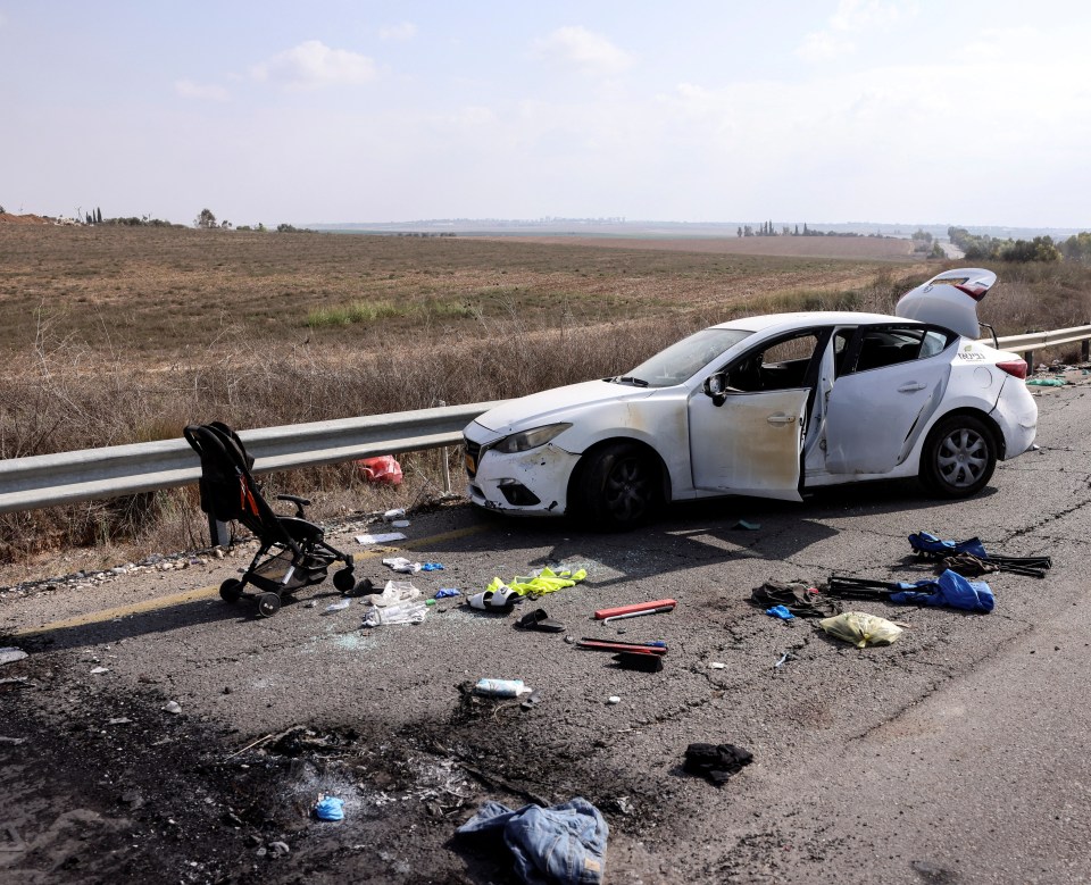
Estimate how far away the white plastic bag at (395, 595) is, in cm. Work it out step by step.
Opposite edges: (369, 601), (419, 590)
Physical size ≈ 30.9 cm
Size in the image = √((419 − 369)² + (601 − 590)²) = 51 px
Focal length ≈ 1050 px
Depth = focal length × physical size ÷ size in the image = 1050 × 30.9 ÷ 51 = 636.2 cm
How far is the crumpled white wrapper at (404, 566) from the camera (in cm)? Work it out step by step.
Opposite edges: (381, 561), (421, 568)
Physical size ≈ 27.0 cm
Size in the image = √((421 − 381)² + (568 − 561)²) = 41 px
Depth = focal length × physical size ÷ size in the image = 1050 × 27.0 ÷ 41 = 691.5 cm
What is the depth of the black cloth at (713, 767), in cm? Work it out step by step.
Opposite edges: (683, 761), (752, 761)
Physical size ≈ 27.1 cm
Size in the image = 752 − 683 = 69 px
Depth = focal length × physical size ÷ size in the image = 1050 × 27.1 ÷ 69 = 412.4 cm
